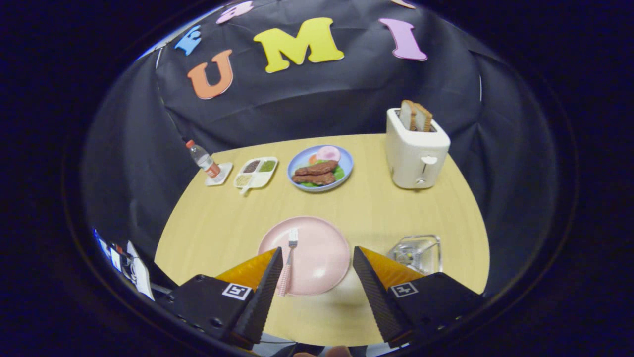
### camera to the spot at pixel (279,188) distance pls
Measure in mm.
482 mm, roughly.

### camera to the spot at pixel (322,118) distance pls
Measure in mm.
667 mm, roughly.

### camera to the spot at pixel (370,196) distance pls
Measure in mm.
407 mm, roughly.

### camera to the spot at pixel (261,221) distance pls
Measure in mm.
394 mm, roughly.

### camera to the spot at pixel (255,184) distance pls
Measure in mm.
486 mm, roughly.

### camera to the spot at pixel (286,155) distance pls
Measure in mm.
605 mm, roughly.

